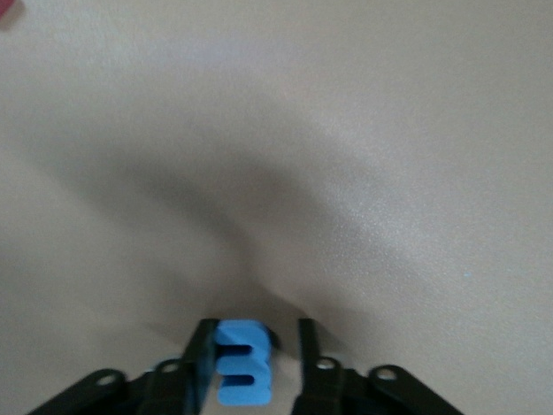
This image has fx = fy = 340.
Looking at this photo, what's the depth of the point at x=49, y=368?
roughly 15.4 centimeters
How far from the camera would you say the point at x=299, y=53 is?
roughly 14.2 centimeters
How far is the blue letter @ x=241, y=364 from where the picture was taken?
roughly 14.5 centimeters
